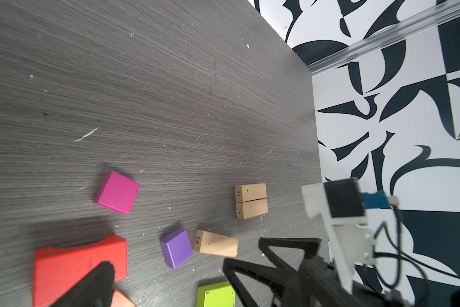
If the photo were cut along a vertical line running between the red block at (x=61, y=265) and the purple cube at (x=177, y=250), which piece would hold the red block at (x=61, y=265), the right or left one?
left
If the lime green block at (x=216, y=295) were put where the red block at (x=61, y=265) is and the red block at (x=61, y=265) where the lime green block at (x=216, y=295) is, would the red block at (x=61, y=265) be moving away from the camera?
yes
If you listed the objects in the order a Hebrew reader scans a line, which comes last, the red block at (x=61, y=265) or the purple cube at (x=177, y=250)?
the red block
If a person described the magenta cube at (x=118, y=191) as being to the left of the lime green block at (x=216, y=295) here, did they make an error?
no
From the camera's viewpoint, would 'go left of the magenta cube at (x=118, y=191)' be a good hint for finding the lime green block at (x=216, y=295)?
no
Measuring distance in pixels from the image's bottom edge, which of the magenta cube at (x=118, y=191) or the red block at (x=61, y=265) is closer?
the red block
